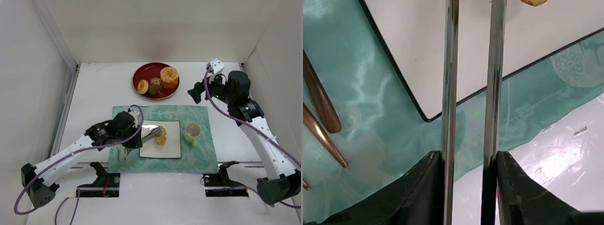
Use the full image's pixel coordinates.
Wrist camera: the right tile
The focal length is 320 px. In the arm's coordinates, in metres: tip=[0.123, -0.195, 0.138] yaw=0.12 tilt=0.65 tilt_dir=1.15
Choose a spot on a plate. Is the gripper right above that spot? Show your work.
Plate: pixel (397, 6)
Going straight down, the gripper lands at: (419, 97)
Error right in the picture ≈ -0.011 m
Error up in the picture ≈ 0.069 m
Picture right, in the arm's axes = (cos(yaw), sin(yaw)) = (cos(0.12), sin(0.12)) = (0.993, 0.120)
Picture up, in the arm's axes = (-sin(yaw), cos(yaw)) = (-0.120, 0.993)
Move = error right · picture right + error up · picture up = -0.011 · (0.993, 0.120) + 0.069 · (-0.120, 0.993) = (-0.019, 0.067) m
New position = tip + move = (0.123, -0.195) + (-0.019, 0.067) = (0.104, -0.128) m
Distance to move = √((-0.019)² + 0.067²) = 0.070 m
Lined up (within 0.02 m)? 0.070 ≥ 0.02, so no
